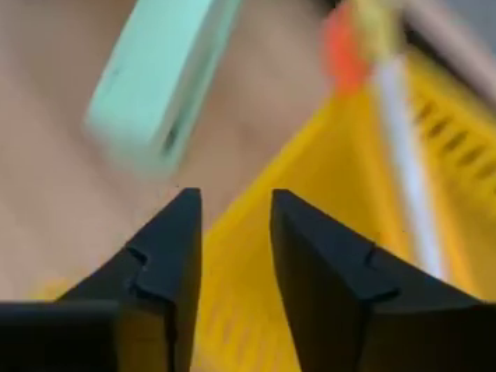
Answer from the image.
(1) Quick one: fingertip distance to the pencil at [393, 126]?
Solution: about 2.3 in
